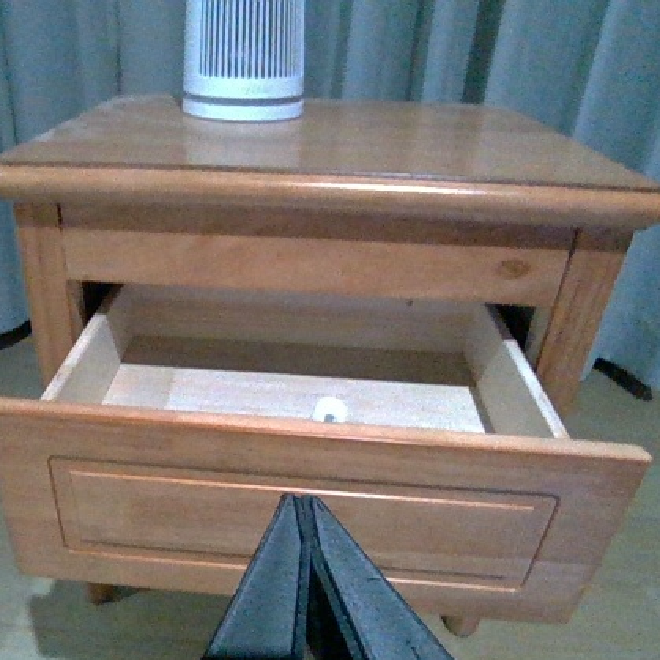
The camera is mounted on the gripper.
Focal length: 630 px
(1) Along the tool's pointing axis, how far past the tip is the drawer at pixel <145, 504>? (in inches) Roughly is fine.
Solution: Roughly 9 in ahead of the tips.
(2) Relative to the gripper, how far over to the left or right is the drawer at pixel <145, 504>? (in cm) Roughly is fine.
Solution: 7 cm left to line up with the drawer at pixel <145, 504>.
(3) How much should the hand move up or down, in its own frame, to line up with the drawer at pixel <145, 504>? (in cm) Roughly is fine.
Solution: For the arm to point straight at the drawer at pixel <145, 504>, its up/down shift in the tool frame is 18 cm down.
